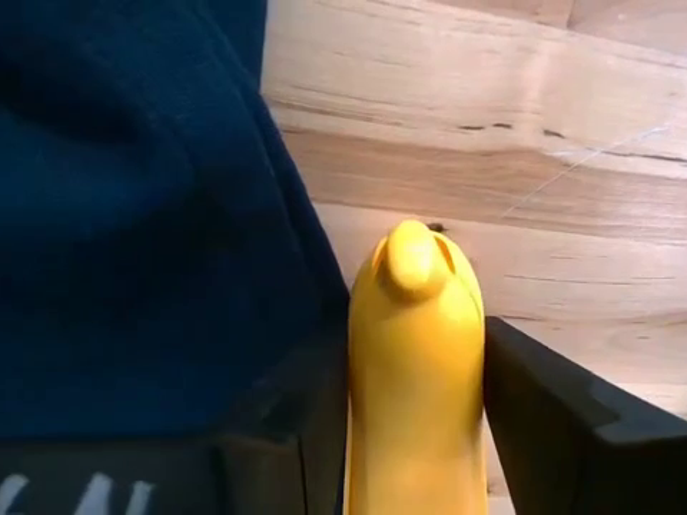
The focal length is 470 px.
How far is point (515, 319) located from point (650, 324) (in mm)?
39

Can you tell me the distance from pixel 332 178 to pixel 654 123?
0.245ft

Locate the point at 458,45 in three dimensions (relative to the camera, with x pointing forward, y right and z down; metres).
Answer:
(0.093, 0.024, -0.043)

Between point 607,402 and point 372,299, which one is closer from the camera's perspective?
point 607,402

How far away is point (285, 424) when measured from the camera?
6.1 centimetres

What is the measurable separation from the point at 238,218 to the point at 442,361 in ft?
0.16

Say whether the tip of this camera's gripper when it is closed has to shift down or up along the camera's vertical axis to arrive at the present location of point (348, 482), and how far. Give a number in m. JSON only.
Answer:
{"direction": "down", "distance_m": 0.029}

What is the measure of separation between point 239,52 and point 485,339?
2.92 inches

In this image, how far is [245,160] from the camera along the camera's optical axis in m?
0.09

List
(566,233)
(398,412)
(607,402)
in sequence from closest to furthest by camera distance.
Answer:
(607,402)
(398,412)
(566,233)

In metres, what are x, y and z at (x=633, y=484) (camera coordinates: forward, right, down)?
(0.049, 0.032, 0.025)

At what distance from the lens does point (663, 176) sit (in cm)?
10.6

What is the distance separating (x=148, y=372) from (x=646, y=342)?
0.13 m

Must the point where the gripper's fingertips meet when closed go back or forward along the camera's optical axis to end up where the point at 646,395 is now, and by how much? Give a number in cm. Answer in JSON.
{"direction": "forward", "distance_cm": 2.3}

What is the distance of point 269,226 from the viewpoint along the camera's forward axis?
98 millimetres

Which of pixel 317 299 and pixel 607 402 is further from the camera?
pixel 317 299

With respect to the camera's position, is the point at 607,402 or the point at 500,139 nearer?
the point at 607,402

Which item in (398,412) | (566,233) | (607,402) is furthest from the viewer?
(566,233)

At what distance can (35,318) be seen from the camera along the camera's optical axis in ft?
0.34

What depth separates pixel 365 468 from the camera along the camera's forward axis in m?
0.10

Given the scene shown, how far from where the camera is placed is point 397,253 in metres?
0.09

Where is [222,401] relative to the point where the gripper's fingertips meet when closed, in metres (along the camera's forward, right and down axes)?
(0.004, -0.047, 0.015)

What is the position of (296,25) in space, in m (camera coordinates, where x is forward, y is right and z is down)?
(0.091, -0.009, -0.045)

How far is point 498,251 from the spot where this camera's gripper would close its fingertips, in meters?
0.03

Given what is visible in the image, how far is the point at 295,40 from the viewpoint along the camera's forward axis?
0.301 ft

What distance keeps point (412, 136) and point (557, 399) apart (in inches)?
2.36

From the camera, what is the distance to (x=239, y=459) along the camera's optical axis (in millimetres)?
42
